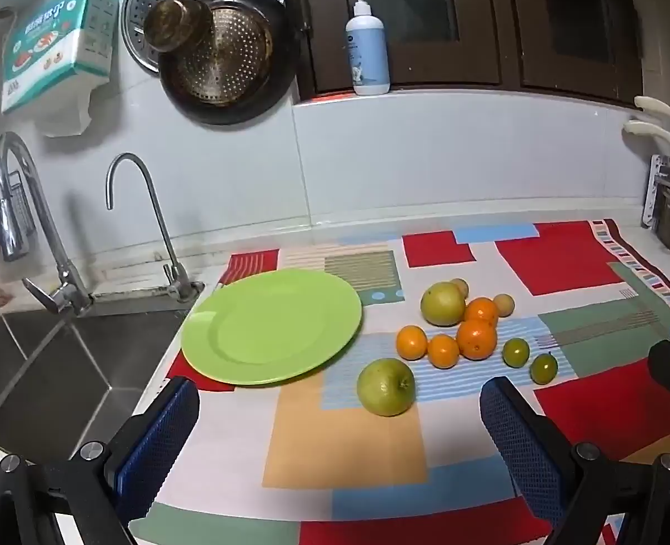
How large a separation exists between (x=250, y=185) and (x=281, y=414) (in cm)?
39.1

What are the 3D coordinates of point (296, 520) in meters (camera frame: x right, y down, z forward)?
(-0.029, 0.179, 0.199)

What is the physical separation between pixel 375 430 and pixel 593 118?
2.114 feet

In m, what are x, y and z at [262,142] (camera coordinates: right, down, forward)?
(-0.117, -0.210, 0.515)

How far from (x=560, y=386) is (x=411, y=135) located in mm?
418

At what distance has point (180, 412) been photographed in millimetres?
90

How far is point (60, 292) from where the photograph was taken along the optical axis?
1.649ft

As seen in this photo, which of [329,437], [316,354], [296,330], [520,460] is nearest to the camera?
[520,460]

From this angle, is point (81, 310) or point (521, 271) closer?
point (521, 271)

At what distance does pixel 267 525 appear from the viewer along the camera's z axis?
0.640ft

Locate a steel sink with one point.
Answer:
[33, 377]

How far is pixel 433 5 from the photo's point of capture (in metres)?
0.451

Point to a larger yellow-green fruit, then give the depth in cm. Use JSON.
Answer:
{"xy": [444, 303], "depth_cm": 35.1}

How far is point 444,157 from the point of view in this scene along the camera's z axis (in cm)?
51.9

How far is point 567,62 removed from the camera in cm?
45.9

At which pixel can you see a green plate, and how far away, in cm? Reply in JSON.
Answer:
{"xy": [271, 327], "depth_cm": 40.8}

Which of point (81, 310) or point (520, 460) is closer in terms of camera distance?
point (520, 460)

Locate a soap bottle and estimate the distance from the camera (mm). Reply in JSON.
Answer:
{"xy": [367, 46], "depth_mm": 440}

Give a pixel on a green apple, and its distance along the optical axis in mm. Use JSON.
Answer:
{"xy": [386, 386], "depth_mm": 260}

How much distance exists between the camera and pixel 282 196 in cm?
56.1

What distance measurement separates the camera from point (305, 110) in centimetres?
48.9

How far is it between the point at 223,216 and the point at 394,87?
37.5 cm
